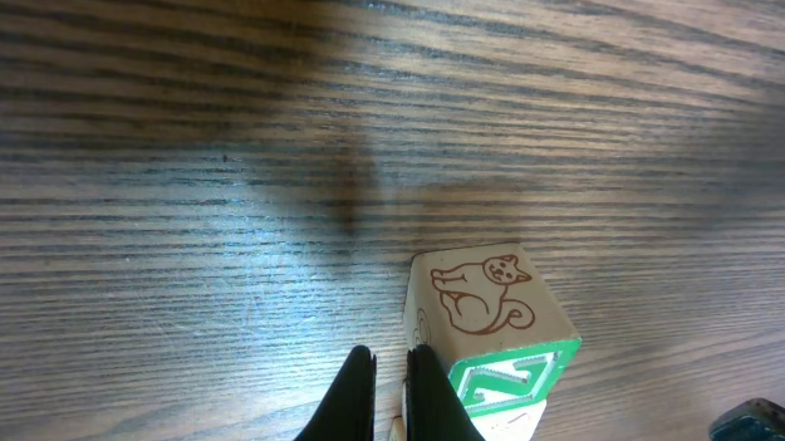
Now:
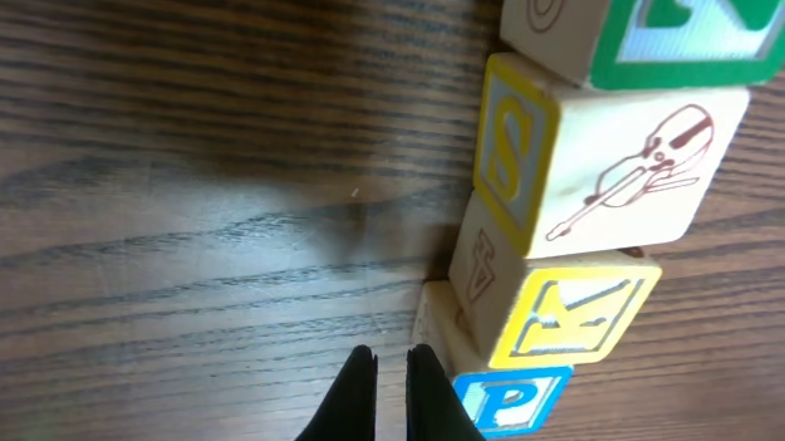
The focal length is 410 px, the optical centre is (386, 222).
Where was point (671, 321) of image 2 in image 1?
[577, 404]
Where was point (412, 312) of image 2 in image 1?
[387, 431]
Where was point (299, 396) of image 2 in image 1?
out of view
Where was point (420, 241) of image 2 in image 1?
[389, 402]
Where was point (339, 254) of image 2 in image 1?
hidden
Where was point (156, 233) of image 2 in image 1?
[214, 427]
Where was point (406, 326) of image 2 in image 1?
[384, 437]
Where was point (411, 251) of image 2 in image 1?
[383, 407]
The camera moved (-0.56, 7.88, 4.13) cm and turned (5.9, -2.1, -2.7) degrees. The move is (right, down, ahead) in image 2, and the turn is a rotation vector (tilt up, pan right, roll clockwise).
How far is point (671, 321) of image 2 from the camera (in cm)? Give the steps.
Match in image 1: (577, 404)
Lens distortion: small
Corrected for the turn = (577, 404) rotated by (-5.9, 2.1, 2.7) degrees = (596, 471)
Disparity in y = 471 - 321 = 150 px
Pixels from centre = 471 - 222 = 249 px
Depth = (focal length * move down - pixels from centre * move ahead) / disparity = (410 * 7.88 - 249 * 4.13) / 150 = (3230.8 - 1028.37) / 150 = 2202.43 / 150 = 14.7 cm
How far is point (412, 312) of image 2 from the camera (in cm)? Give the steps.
Match in image 1: (387, 431)
Lens distortion: small
Corrected for the turn = (387, 431) rotated by (-5.9, 2.1, 2.7) degrees = (391, 488)
Disparity in y = 488 - 312 = 176 px
Pixels from centre = 488 - 222 = 266 px
Depth = (focal length * move down - pixels from centre * move ahead) / disparity = (410 * 7.88 - 266 * 4.13) / 176 = (3230.8 - 1098.58) / 176 = 2132.22 / 176 = 12.1 cm
